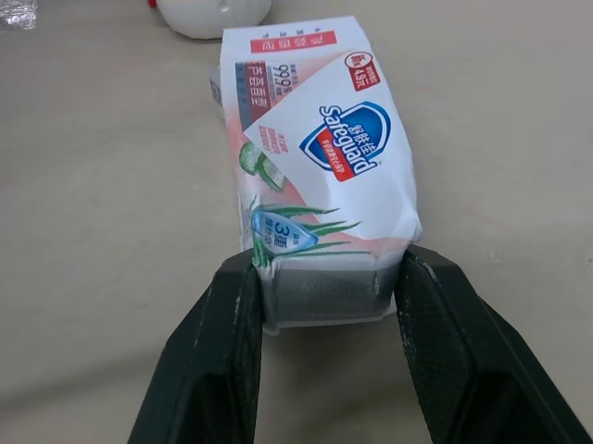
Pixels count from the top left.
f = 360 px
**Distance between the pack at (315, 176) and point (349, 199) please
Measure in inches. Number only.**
0.5

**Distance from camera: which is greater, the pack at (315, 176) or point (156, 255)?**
point (156, 255)

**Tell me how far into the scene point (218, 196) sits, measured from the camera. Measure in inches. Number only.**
5.6

